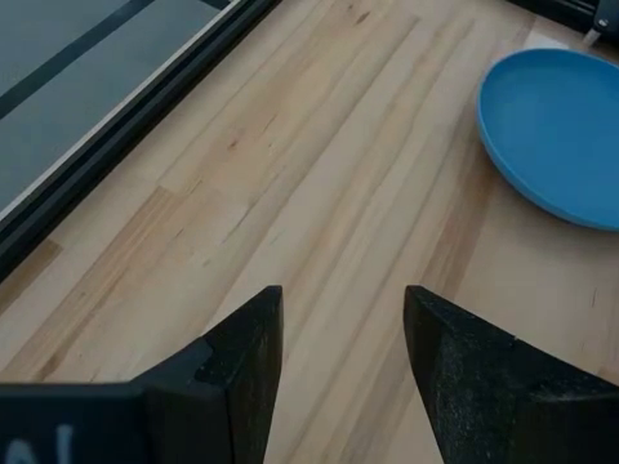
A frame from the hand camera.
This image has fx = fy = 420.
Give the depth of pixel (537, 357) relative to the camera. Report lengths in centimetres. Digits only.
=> 6.8
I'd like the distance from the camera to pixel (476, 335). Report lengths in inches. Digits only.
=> 3.0
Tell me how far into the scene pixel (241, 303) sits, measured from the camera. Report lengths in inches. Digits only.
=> 11.1
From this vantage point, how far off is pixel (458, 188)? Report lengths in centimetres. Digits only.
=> 34.5
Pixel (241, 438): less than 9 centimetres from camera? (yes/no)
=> Yes
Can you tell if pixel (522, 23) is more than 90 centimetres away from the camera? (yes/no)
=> No
